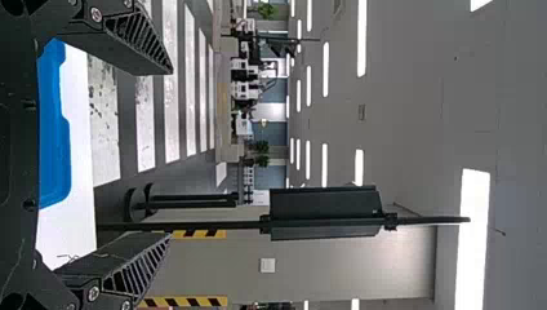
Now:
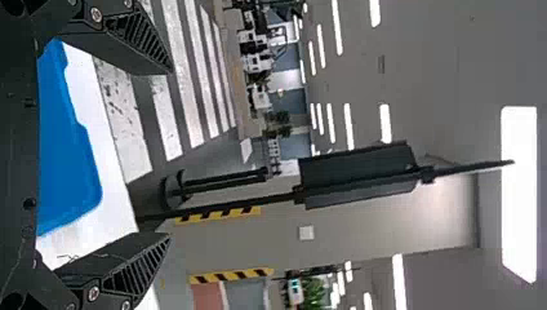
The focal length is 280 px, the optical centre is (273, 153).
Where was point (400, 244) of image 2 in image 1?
[358, 289]
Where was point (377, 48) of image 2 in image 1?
[359, 96]
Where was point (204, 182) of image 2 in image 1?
[172, 199]
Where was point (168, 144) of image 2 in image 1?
[142, 154]
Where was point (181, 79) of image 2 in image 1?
[167, 93]
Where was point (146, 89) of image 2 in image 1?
[130, 97]
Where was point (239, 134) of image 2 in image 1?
[216, 157]
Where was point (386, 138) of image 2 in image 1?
[358, 182]
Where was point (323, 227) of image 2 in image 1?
[285, 261]
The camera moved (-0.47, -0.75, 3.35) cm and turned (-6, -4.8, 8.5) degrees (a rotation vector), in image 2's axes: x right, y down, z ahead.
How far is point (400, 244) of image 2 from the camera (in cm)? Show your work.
Same point in image 1: (358, 289)
Lens distortion: small
Without the rotation = (358, 289) rotated by (6, 4.8, -8.5) degrees = (397, 243)
Shift in x = 397 − 400 = -3 px, too small to triangulate
Depth by eye ≈ 251.6 cm
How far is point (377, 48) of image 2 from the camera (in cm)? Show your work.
Same point in image 1: (359, 96)
Lens distortion: small
Without the rotation = (359, 96) rotated by (6, 4.8, -8.5) degrees = (376, 48)
Shift in x = 376 − 377 = -1 px, too small to triangulate
Depth by eye ≈ 427.3 cm
